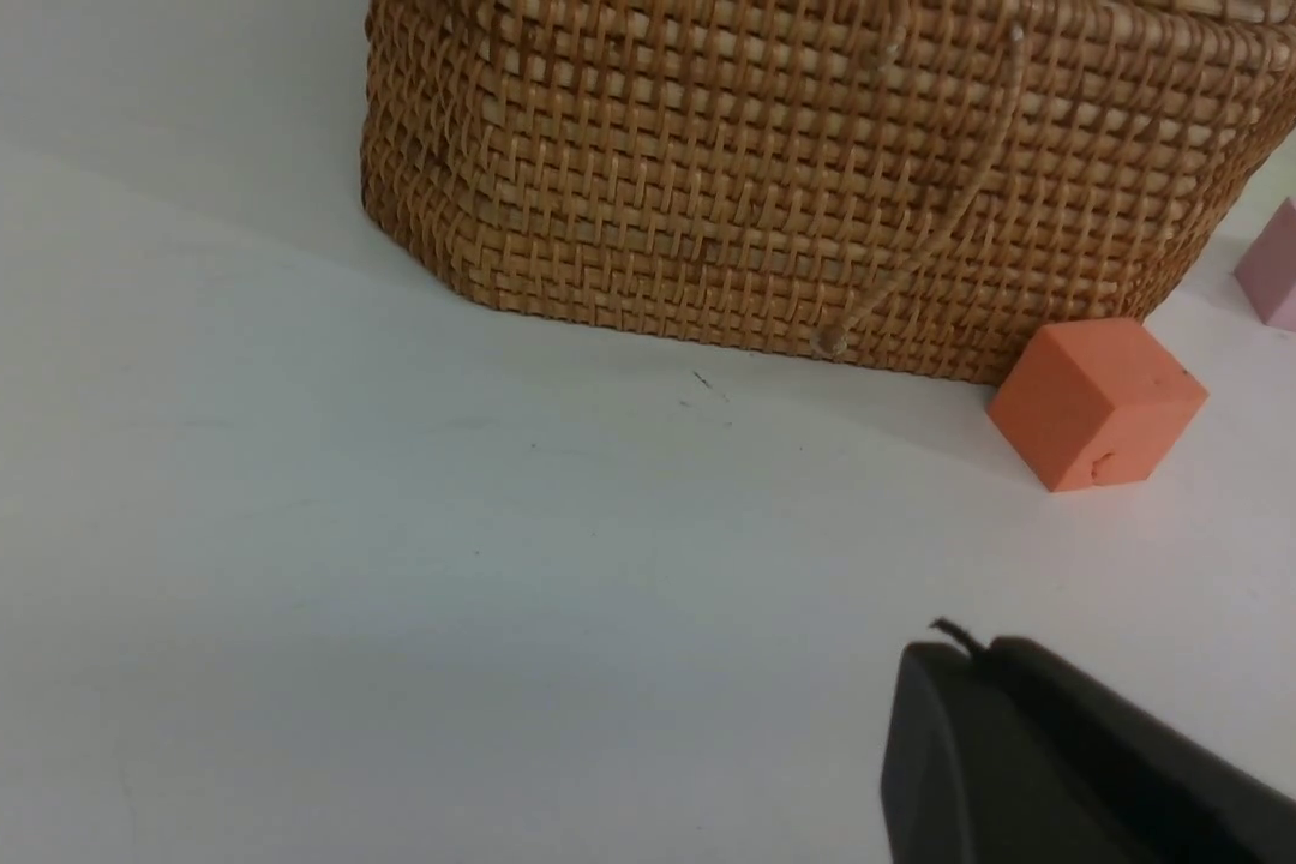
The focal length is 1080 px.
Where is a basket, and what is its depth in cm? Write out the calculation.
Position in the image: (709, 180)
Edge pixels: (360, 192), (1241, 192)
Apparent size = 1241 - 360 = 881 px
Physical size ≈ 24.0 cm
Depth = focal length * physical size / apparent size = 1080 * 24.0 / 881 = 29.4 cm
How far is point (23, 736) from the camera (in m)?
0.197
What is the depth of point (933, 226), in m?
0.278
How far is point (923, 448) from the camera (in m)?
0.311
